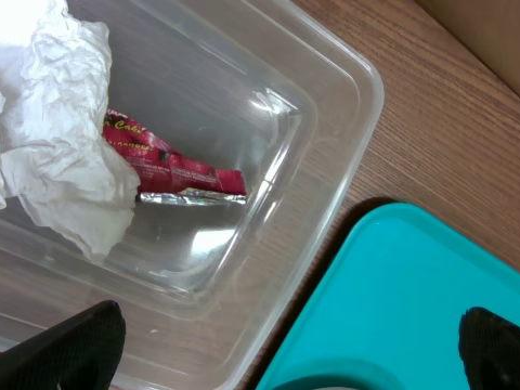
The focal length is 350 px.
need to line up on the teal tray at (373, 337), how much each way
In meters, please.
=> right 0.072 and down 0.179
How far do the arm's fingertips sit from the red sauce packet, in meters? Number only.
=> 0.148
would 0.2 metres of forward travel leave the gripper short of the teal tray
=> no
